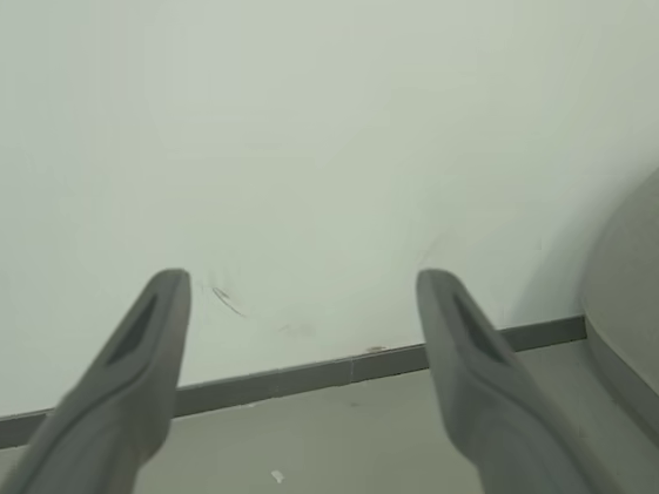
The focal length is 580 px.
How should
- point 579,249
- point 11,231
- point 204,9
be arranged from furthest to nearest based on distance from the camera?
point 579,249, point 11,231, point 204,9

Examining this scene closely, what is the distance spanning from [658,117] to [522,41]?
220 mm

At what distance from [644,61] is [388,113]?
11.45 inches

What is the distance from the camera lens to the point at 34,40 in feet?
1.466

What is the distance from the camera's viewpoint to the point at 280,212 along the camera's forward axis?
0.605 meters

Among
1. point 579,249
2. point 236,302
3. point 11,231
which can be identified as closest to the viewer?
point 11,231

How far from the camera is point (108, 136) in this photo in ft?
1.670

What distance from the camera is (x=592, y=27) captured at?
0.571 meters

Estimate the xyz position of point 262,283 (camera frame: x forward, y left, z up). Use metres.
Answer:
(0.654, 0.076, -0.039)

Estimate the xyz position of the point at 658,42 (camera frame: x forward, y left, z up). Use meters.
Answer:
(0.600, -0.350, 0.218)

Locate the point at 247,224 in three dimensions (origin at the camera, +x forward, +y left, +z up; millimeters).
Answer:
(602, 86, 25)

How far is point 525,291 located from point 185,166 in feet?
1.580

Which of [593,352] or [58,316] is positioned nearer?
[58,316]

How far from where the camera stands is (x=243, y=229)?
605mm

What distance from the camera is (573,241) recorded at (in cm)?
74.7

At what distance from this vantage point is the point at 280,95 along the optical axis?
53.0 centimetres

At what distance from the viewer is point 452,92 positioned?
575 mm

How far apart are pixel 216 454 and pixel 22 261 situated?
30.0cm

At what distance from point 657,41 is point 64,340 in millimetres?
712

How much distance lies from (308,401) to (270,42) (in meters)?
0.444

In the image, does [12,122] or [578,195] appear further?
[578,195]

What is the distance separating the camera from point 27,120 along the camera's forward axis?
0.481 metres

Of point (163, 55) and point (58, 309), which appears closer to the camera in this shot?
point (163, 55)
